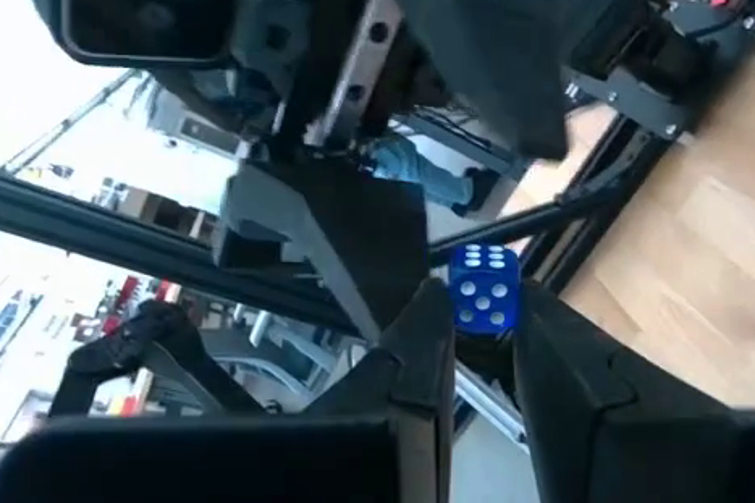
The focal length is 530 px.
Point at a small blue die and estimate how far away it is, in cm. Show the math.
Position in the image: (484, 264)
Endpoints: (484, 246), (484, 333)
Span in the image = 333 - 246 = 87 px
Actual span ≈ 1.8 cm
Distance from the camera = focal length · actual span / span in the image = 530 · 1.8 / 87 = 11.0 cm
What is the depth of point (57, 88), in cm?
402.2
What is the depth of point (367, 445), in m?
0.034
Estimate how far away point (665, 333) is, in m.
0.433
